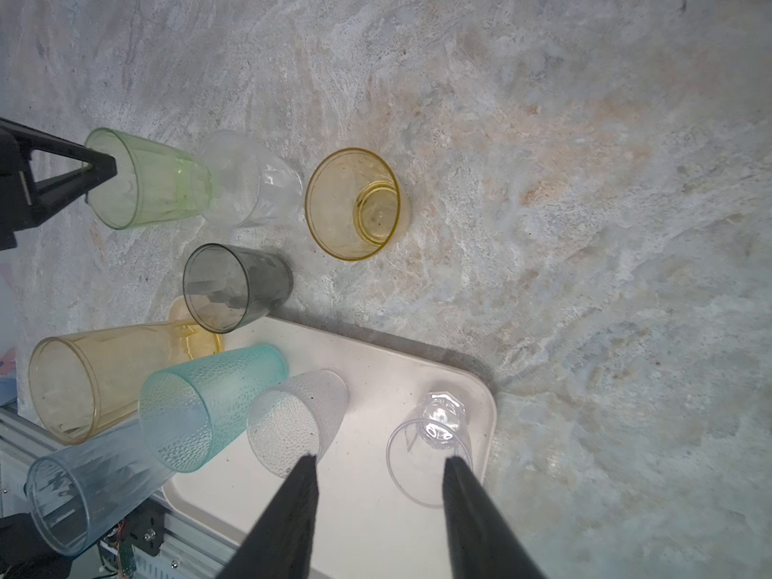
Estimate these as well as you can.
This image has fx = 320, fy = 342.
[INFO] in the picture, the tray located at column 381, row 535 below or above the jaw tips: below
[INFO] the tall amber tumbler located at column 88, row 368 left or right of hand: left
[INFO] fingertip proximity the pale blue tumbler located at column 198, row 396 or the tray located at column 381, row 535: the pale blue tumbler
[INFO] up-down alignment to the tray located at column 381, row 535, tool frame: down by 11.1 inches
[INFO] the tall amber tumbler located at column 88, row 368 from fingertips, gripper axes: left by 9.2 inches / down by 3.0 inches / forward by 5.4 inches
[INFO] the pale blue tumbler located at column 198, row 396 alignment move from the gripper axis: left by 5.7 inches / down by 3.6 inches
